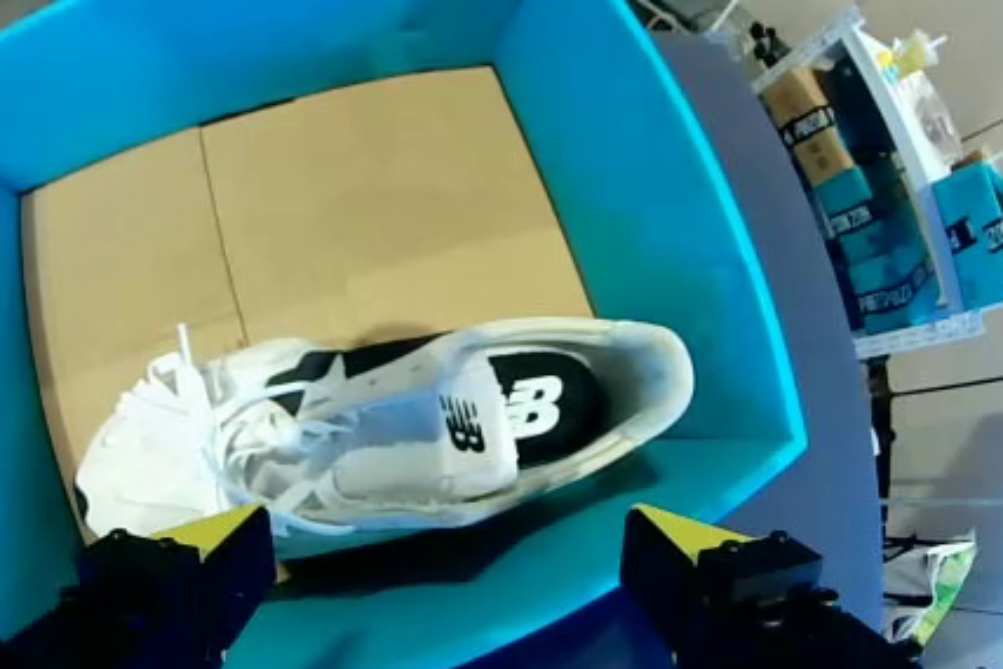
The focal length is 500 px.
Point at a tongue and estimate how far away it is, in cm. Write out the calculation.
Pixel: (435, 442)
Opposite edges: (345, 492), (504, 412)
Size in the image = √((504 − 345)² + (492 − 412)²) = 178 px
Physical size ≈ 6.6 cm
Depth = focal length × physical size / size in the image = 500 × 6.6 / 178 = 18.5 cm
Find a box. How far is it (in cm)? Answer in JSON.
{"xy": [238, 26], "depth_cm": 20.6}
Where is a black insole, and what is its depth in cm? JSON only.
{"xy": [555, 400], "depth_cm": 25.1}
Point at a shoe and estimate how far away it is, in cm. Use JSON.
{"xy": [379, 442], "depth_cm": 18.0}
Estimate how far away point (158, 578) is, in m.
0.061
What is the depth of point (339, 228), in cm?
28.6
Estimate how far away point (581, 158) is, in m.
0.279
